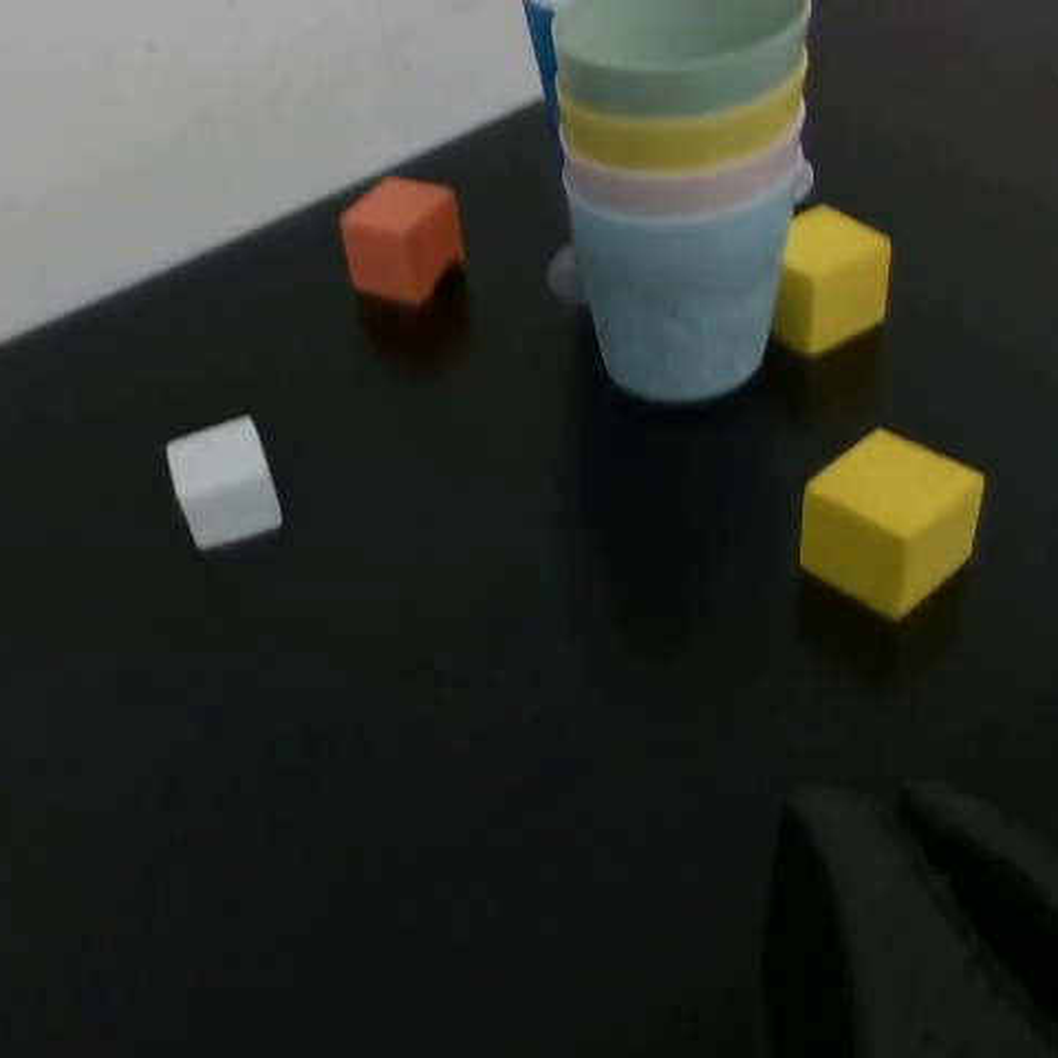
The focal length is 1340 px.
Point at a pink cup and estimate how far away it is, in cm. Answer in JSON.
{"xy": [640, 192], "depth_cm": 43.2}
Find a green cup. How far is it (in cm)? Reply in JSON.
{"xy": [688, 78], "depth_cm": 39.9}
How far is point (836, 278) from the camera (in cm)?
49.1
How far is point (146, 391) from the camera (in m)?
0.586
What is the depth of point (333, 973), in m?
0.356
